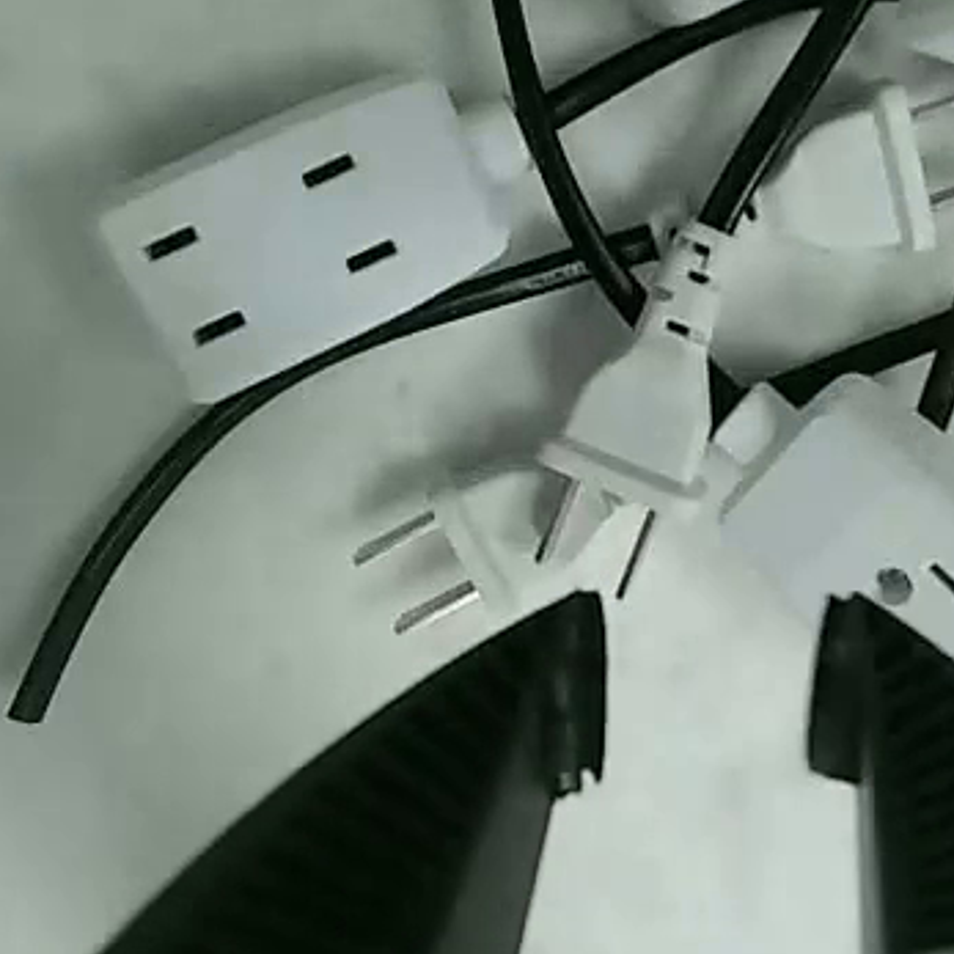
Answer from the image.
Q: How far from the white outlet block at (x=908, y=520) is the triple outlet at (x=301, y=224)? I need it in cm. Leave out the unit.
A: 8.8
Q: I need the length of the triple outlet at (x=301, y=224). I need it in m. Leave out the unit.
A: 0.048
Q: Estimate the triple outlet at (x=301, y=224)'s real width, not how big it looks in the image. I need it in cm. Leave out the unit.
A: 3.0
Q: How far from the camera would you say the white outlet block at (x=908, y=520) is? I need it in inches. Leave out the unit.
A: 6.5
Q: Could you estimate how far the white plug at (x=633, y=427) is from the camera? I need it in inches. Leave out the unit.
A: 6.9
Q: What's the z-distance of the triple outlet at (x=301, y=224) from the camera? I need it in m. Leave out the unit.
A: 0.163
